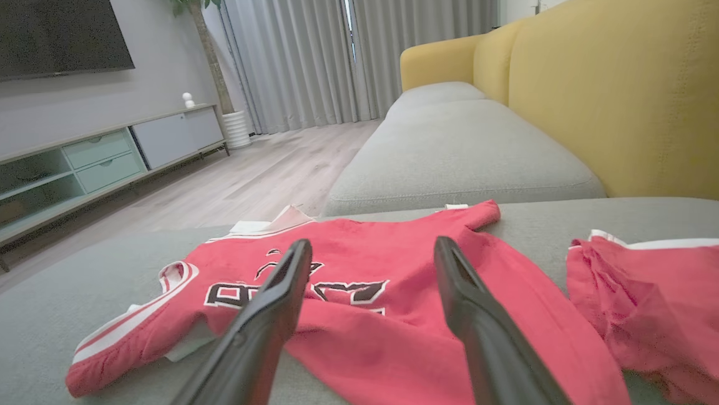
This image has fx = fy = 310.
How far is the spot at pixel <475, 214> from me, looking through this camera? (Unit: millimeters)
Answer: 358
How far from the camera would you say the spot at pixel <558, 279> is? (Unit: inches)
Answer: 9.9
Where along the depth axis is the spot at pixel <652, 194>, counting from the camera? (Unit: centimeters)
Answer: 48.5
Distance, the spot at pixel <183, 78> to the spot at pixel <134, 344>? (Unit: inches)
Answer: 135.2
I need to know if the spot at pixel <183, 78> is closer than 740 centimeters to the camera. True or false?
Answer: True.
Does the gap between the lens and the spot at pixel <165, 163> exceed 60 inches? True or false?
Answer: True.
